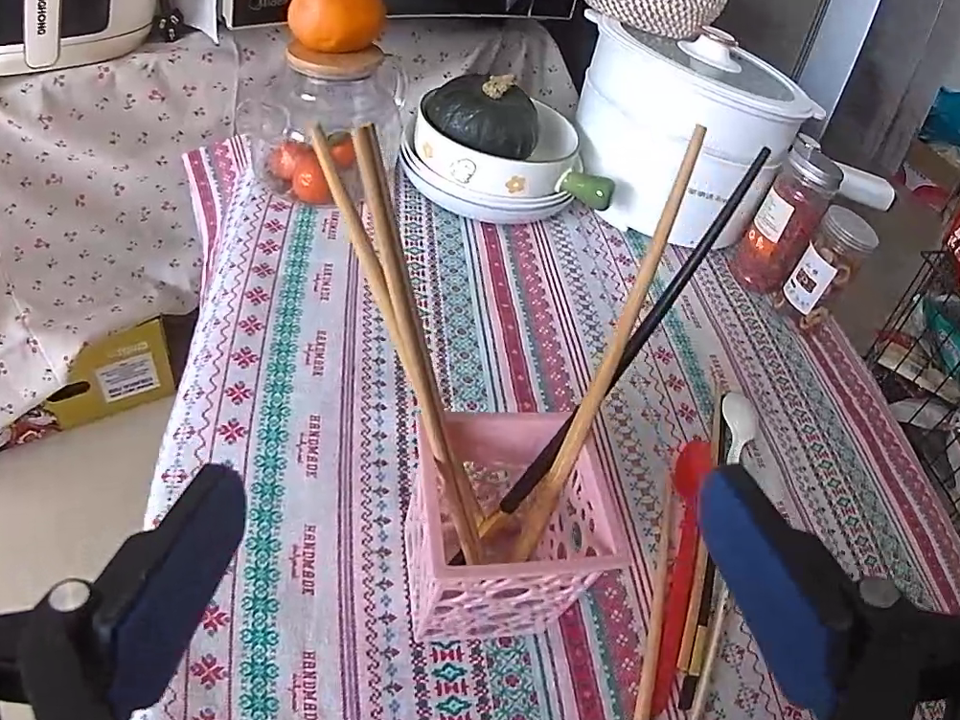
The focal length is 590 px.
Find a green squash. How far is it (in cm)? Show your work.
Location: (488, 115)
Opposite edges: (423, 112), (538, 119)
Size in pixels = √((538 - 423)² + (119 - 112)²) = 115 px
Real size ≈ 9.9 cm
Distance = focal length × real size / size in pixels = 590 × 9.9 / 115 = 50.8 cm
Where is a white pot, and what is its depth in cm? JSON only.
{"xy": [648, 89], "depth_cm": 46.2}
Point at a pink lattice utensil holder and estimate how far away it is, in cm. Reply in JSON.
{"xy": [493, 599], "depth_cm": 22.2}
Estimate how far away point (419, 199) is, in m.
0.525
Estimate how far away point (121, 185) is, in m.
0.528
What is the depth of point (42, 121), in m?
0.425
